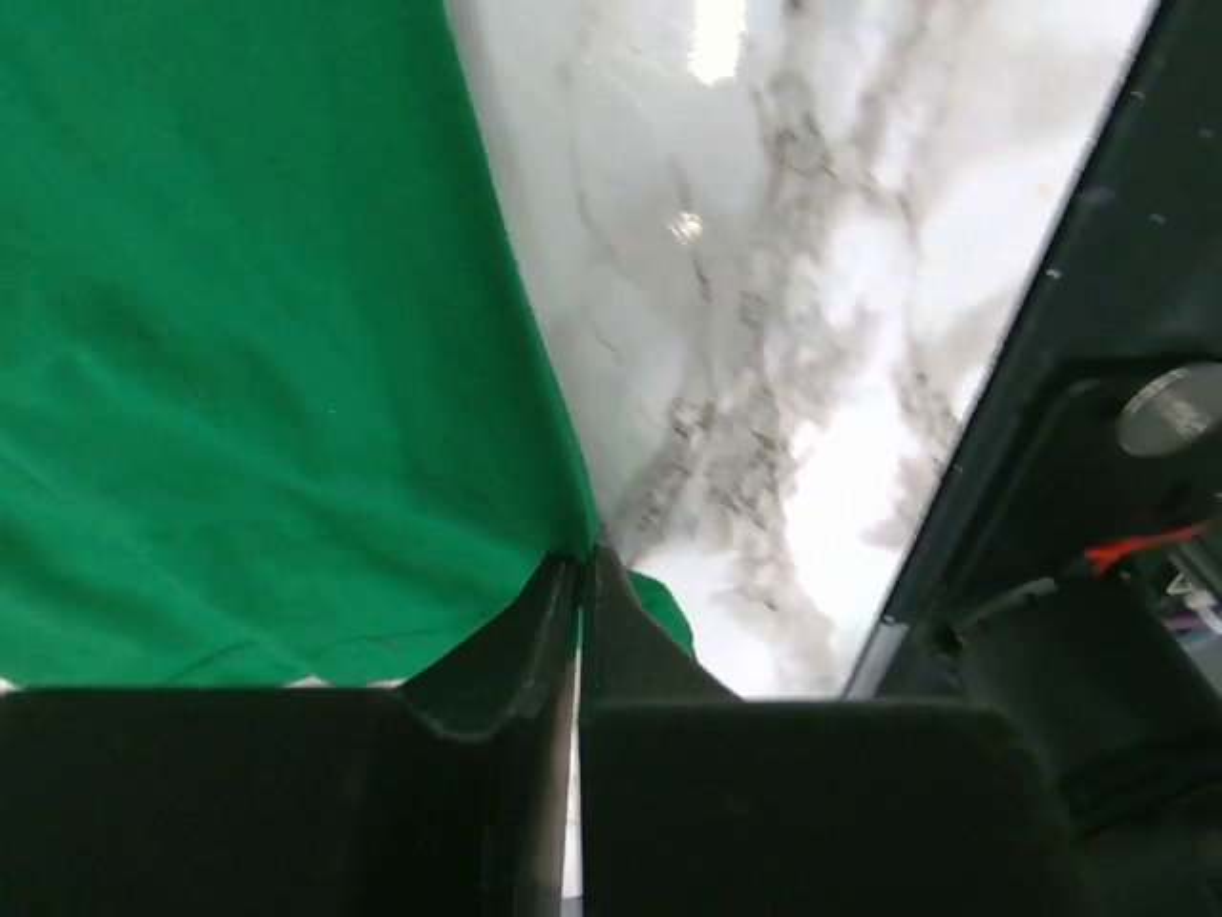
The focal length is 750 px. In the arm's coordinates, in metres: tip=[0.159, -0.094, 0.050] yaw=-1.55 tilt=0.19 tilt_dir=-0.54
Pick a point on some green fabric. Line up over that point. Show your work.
Green fabric: at (291, 459)
Going straight down, the gripper lands at: (573, 450)
Gap right in the picture: about -0.064 m
Gap up in the picture: about 0.002 m
Picture right, in the arm's axes = (cos(yaw), sin(yaw)) = (cos(-1.55), sin(-1.55)) = (0.021, -1.000)
Picture up, in the arm's axes = (-sin(yaw), cos(yaw)) = (1.000, 0.021)
Move = gap right * picture right + gap up * picture up = -0.064 * (0.021, -1.000) + 0.002 * (1.000, 0.021) = (0.001, 0.064) m
Target = tip + move = (0.159, -0.094) + (0.001, 0.064) = (0.160, -0.030) m
Length of the move = sqrt(0.001^2 + 0.064^2) = 0.064 m
Already lined up (within 0.02 m)? 0.064 >= 0.02, so no
